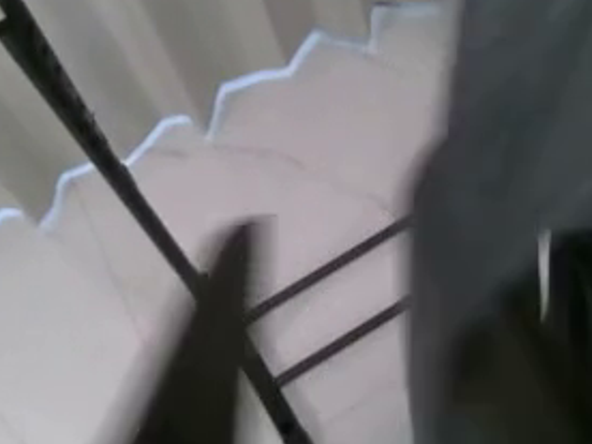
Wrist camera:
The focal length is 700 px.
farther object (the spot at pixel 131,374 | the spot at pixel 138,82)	The spot at pixel 138,82.
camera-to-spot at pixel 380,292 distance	4.0 ft.
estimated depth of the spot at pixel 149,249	4.6 ft.
